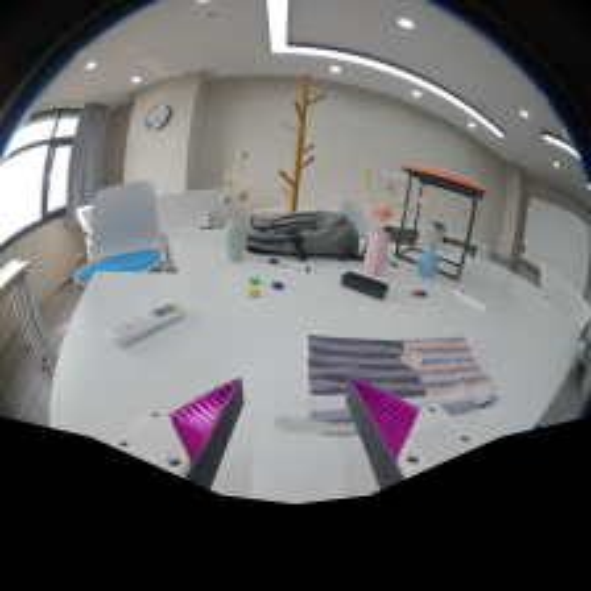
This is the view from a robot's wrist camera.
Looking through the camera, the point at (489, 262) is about 1.5 m away.
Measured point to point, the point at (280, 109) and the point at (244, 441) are 3.1 m apart.
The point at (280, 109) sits 2.1 m from the camera.
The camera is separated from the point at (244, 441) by 0.2 m.
